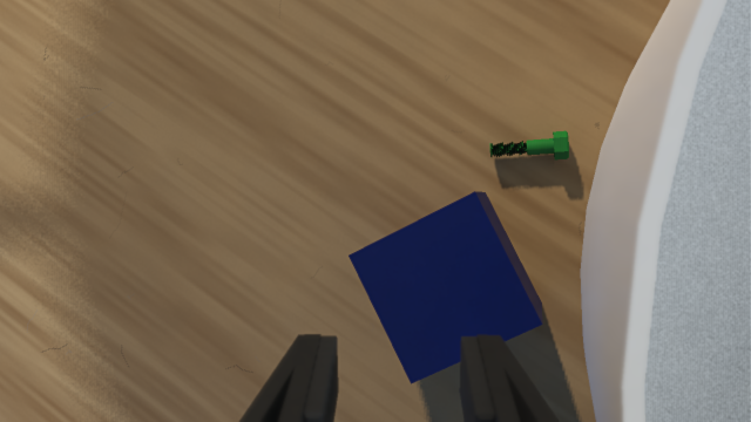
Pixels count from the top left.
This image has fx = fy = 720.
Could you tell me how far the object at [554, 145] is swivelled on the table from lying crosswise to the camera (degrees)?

approximately 3°

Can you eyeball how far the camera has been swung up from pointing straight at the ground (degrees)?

approximately 13°

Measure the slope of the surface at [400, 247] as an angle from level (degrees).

approximately 0°

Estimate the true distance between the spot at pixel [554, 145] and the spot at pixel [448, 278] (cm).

approximately 4.7 cm

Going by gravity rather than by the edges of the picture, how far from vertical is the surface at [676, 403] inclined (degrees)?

approximately 90°

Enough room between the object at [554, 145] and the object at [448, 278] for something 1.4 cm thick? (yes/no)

no

